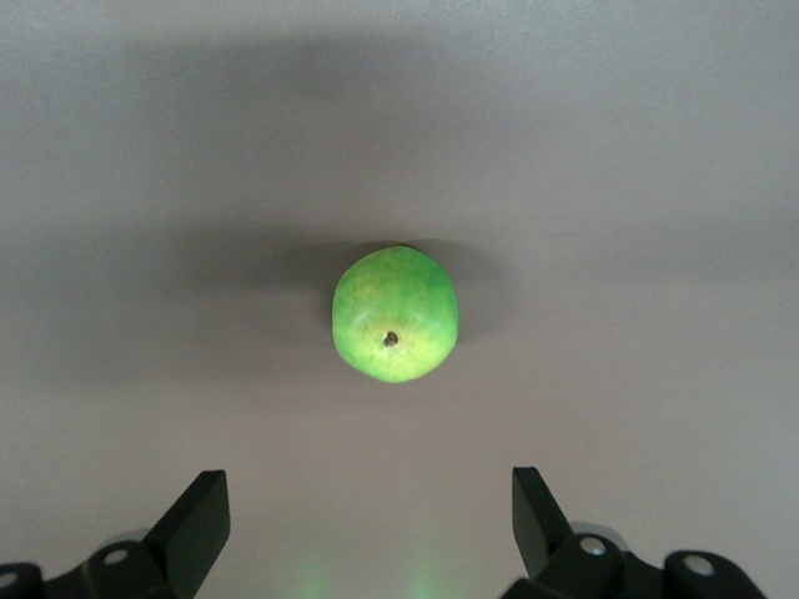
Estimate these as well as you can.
The lateral and vertical move bringing the gripper in line with the apple at pixel (393,330) is 1 centimetre to the right and 3 centimetres up.
The forward offset of the apple at pixel (393,330) from the gripper's fingertips along the gripper's pointing direction is 11 centimetres.
